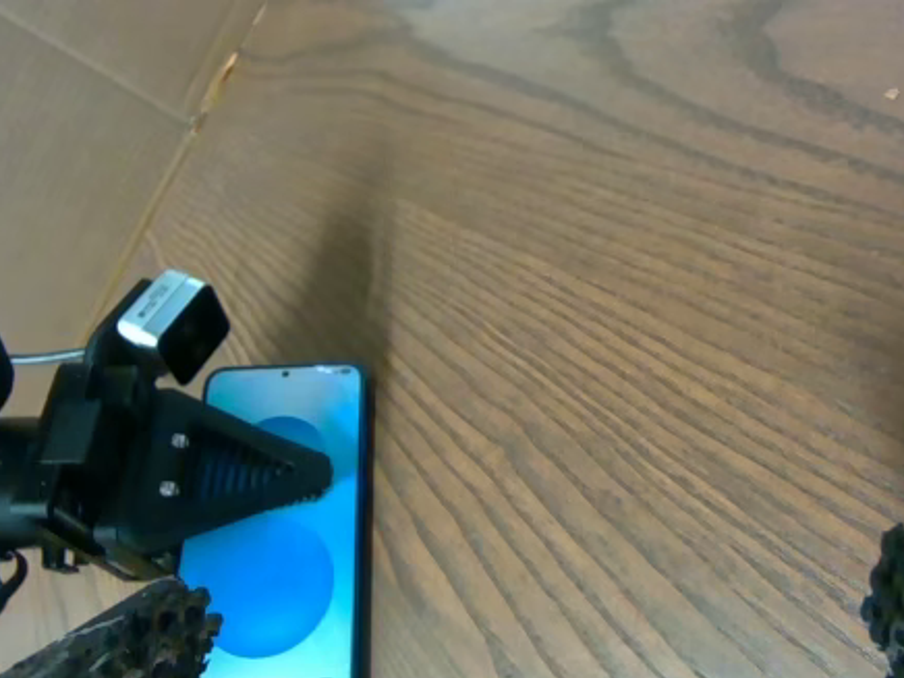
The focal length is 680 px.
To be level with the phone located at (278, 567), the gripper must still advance 0.150 m.
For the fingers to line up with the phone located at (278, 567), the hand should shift 0.098 m left.
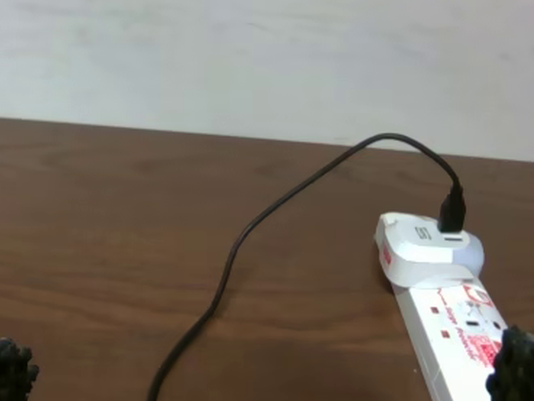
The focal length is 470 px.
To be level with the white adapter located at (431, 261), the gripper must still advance 0.209 m.
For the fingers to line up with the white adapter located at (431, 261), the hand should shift 0.125 m right.
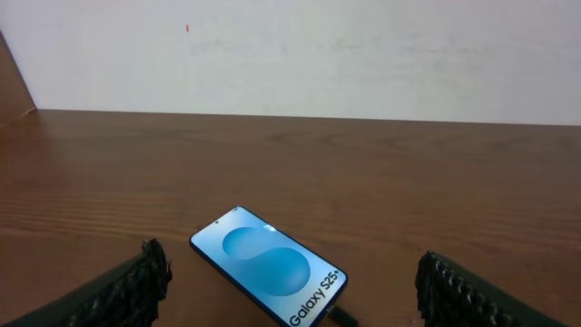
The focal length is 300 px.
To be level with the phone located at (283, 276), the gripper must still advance 0.129 m.
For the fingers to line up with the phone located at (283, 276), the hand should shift 0.008 m left.
